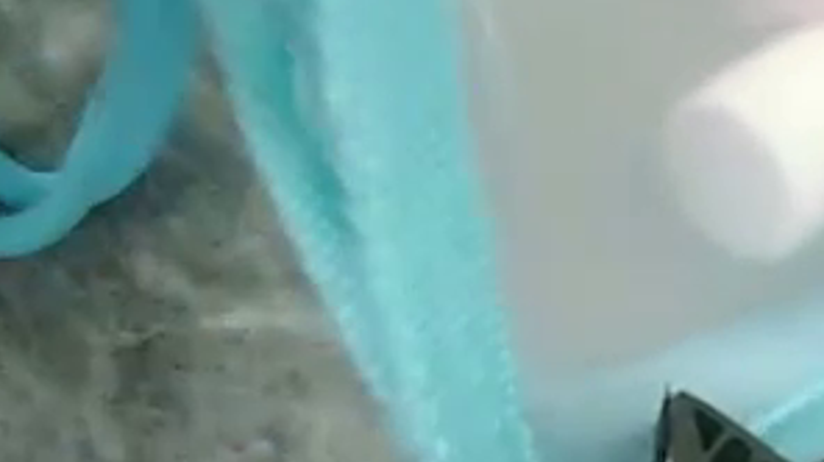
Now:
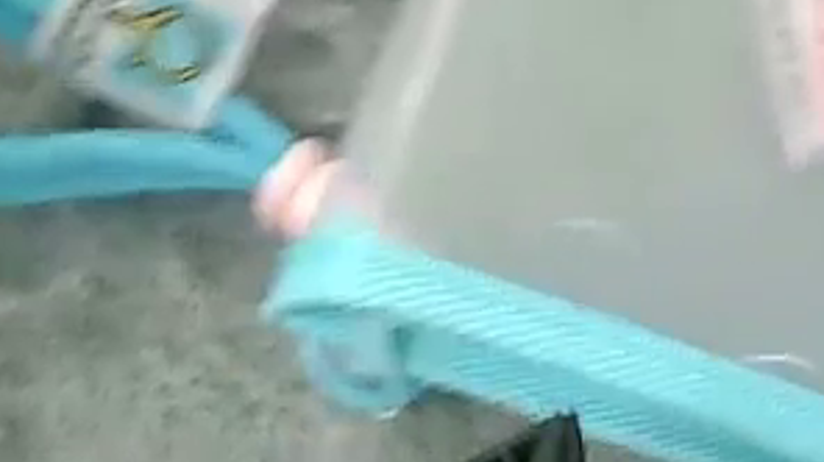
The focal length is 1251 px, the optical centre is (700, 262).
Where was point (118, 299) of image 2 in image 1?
hidden
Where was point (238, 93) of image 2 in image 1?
moved
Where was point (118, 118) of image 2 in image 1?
moved
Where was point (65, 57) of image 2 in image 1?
moved
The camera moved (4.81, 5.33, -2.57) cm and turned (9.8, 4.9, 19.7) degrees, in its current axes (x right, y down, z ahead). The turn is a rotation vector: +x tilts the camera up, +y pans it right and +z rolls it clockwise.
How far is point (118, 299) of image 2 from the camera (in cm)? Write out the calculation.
In image 1: hidden, so can't triangulate
Depth ≈ 20.6 cm
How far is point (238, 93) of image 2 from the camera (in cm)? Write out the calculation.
In image 1: it moved, so can't triangulate
Depth ≈ 21.8 cm
